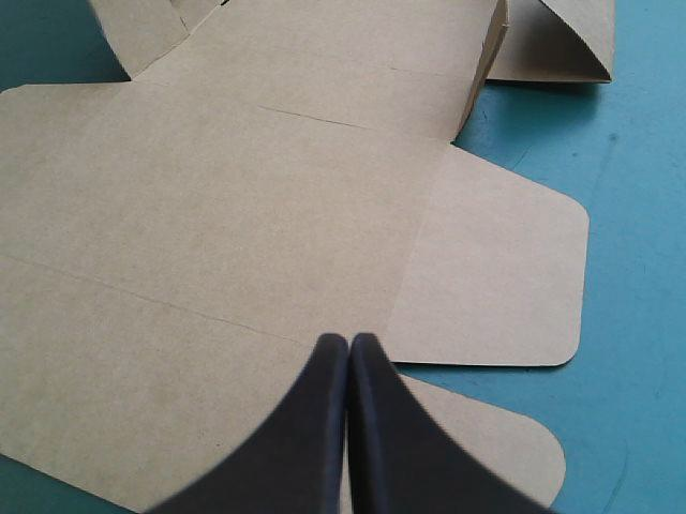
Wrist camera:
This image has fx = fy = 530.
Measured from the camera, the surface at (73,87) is 47 cm away.
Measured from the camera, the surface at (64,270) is 33 cm away.
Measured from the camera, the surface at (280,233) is 35 cm away.
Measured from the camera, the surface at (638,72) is 45 cm away.
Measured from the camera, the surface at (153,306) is 31 cm away.
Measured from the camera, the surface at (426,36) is 50 cm away.
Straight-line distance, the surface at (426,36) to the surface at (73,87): 32 cm.
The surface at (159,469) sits 25 cm from the camera.
